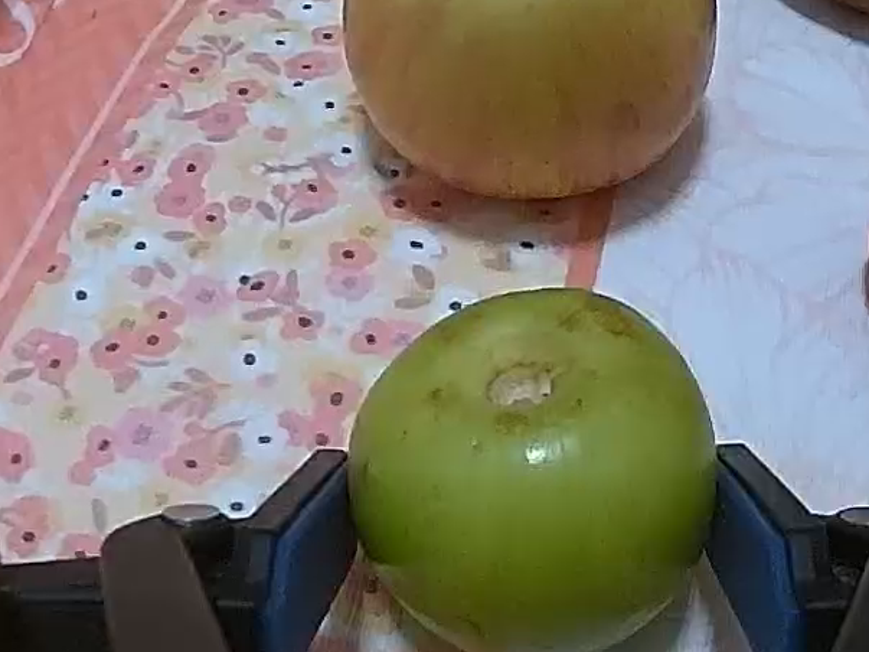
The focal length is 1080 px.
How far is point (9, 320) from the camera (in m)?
0.196
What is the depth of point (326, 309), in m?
0.200
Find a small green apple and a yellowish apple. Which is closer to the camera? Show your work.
Small green apple: pixel (532, 495), depth ≈ 12.4 cm
Yellowish apple: pixel (528, 15), depth ≈ 18.0 cm
Compare the depths: 12.4 < 18.0
Closer to the camera: small green apple
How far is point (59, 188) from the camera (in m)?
0.218
